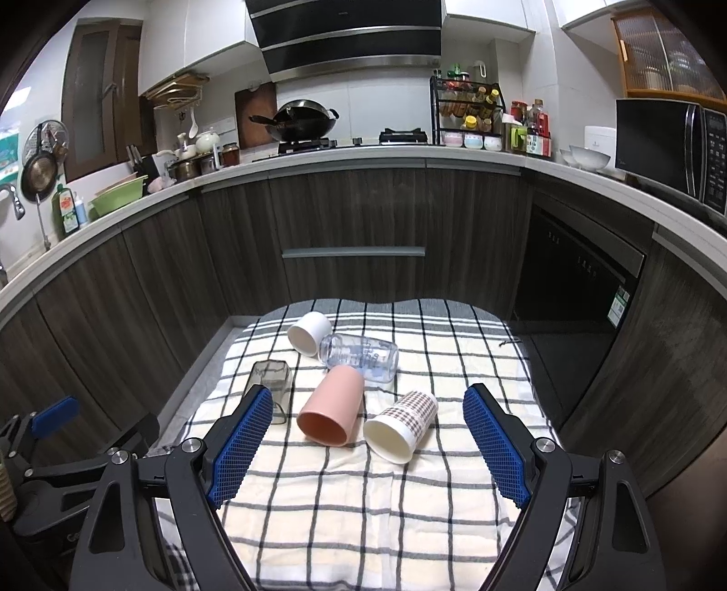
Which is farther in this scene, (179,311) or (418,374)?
(179,311)

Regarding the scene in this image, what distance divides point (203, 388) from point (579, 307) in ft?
4.758

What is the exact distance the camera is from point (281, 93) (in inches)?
46.69

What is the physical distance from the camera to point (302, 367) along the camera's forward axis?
1.651 feet

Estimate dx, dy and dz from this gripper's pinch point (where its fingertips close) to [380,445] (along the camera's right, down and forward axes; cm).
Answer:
(1.5, 14.3, 22.0)

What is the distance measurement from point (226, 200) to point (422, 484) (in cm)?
121.5

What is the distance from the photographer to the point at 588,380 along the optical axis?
0.541 metres

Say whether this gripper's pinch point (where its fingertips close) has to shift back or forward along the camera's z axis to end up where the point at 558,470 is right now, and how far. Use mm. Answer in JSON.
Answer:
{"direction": "back", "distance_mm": 69}

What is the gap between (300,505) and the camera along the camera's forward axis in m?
0.284

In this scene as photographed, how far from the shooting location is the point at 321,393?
14.39 inches

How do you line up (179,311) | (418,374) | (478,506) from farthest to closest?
(179,311)
(418,374)
(478,506)

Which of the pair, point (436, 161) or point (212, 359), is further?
point (212, 359)

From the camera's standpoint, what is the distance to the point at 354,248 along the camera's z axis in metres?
1.110

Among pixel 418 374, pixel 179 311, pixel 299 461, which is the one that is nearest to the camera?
pixel 299 461

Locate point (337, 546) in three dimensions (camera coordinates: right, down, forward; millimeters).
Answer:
(-36, 270, 239)

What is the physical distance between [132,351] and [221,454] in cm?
102.9

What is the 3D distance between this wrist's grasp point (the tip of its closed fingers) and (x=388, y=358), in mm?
302

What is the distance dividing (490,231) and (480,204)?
0.118 meters

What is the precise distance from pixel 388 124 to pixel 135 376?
65.06 inches

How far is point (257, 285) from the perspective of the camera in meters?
1.261

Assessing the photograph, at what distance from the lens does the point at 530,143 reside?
2.633 ft

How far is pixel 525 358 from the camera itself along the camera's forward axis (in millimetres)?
475

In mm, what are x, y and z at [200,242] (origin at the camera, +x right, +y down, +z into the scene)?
(-777, -322, 1097)

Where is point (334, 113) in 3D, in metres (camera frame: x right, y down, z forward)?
(-0.150, -0.879, 1.006)

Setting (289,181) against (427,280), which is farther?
(427,280)

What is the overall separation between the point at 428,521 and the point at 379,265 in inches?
38.62

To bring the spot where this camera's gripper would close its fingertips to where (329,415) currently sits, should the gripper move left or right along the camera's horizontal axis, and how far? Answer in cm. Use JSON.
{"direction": "left", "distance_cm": 5.0}
